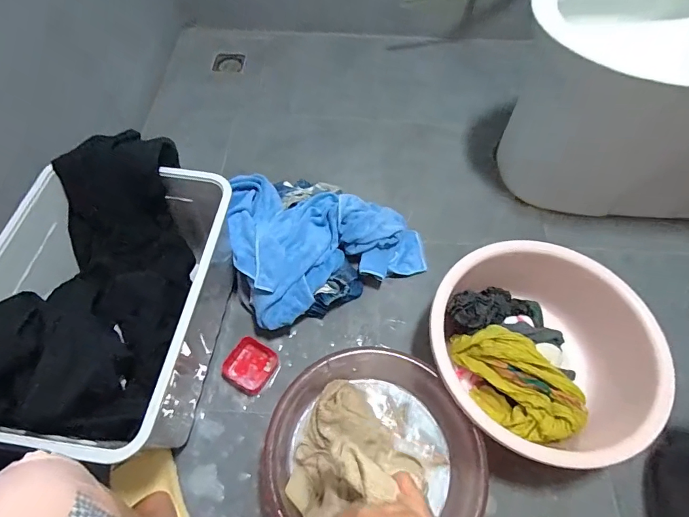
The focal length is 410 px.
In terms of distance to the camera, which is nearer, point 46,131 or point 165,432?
point 165,432

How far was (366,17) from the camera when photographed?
4.422 feet

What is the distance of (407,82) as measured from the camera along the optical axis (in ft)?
4.69

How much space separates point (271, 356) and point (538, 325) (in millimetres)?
533

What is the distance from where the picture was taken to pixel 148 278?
2.067 feet

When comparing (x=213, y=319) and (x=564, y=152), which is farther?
(x=564, y=152)

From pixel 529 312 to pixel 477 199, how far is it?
330mm

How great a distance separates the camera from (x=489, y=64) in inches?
53.31

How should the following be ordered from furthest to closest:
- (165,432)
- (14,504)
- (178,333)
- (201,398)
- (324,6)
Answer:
(324,6) > (201,398) > (165,432) > (178,333) > (14,504)

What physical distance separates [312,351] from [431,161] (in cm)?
63.5

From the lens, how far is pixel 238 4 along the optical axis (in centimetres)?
118.4

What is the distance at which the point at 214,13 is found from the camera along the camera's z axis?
115.6 centimetres

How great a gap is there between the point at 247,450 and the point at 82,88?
0.85m

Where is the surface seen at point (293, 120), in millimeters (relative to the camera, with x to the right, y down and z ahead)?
(-151, -401, 1186)

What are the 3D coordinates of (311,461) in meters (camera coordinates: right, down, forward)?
(-0.056, 0.339, 0.664)

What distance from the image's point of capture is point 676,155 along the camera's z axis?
921 mm

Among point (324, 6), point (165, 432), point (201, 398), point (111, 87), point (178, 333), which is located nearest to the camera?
point (178, 333)

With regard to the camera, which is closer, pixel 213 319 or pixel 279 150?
pixel 213 319

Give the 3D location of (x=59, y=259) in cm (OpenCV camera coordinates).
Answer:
(-49.0, 0.1, 67.4)

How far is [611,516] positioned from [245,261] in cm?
77.6

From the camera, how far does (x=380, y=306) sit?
2.902 feet

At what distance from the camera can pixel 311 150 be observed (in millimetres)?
1123

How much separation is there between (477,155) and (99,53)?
947 mm
